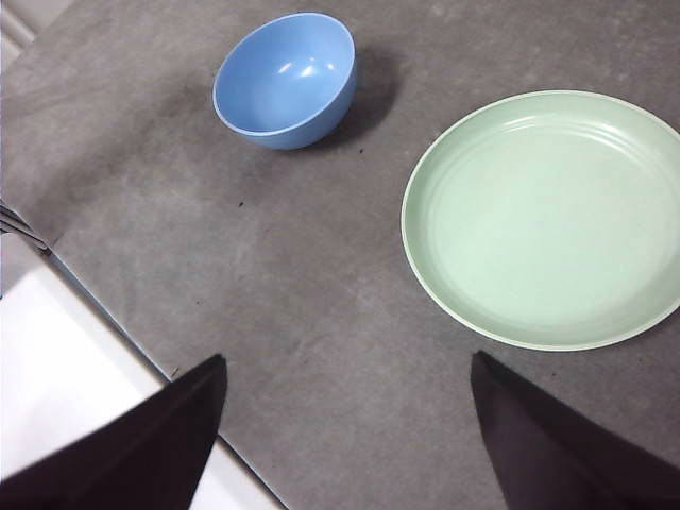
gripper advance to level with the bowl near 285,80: 40.5 centimetres
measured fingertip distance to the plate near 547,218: 27.4 centimetres
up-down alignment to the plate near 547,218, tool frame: 3.0 centimetres down
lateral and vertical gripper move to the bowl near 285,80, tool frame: 6.3 centimetres left; 6.0 centimetres up
